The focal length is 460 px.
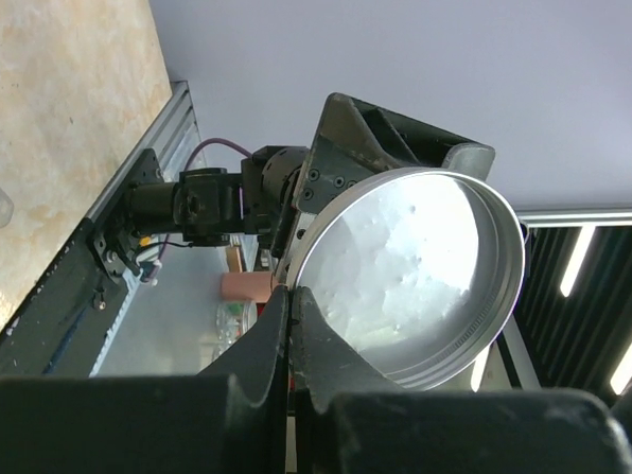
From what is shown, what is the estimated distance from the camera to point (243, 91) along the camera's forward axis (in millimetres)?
778

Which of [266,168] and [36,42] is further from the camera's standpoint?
[36,42]

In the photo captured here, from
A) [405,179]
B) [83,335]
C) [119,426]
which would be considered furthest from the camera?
[83,335]

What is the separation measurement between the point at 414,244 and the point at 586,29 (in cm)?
74.6

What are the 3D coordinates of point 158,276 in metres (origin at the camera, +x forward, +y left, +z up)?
(0.634, 0.222, -0.055)

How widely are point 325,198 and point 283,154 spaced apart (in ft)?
0.39

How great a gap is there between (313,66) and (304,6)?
9.0 cm

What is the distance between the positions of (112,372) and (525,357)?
4.68 metres

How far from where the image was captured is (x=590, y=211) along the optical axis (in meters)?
0.90

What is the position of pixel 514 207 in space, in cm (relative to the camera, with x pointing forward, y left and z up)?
(91.4, -38.8, 5.8)

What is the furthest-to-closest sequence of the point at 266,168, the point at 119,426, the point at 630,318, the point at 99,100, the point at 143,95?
the point at 630,318
the point at 143,95
the point at 99,100
the point at 266,168
the point at 119,426

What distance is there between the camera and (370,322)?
0.16 metres

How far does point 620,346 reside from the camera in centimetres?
331.1

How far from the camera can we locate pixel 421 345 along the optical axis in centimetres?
17.2

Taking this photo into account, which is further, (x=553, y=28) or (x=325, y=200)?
(x=553, y=28)

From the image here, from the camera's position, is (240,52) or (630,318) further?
(630,318)

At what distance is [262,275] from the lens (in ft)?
3.24

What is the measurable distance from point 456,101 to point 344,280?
71.6 centimetres

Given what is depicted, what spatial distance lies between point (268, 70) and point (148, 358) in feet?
1.60

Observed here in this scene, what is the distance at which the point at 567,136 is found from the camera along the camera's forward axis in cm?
82.0

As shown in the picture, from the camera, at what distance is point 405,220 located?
14.9 cm

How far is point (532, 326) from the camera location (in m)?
4.45

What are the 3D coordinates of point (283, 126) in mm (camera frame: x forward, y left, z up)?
(814, 59, 196)
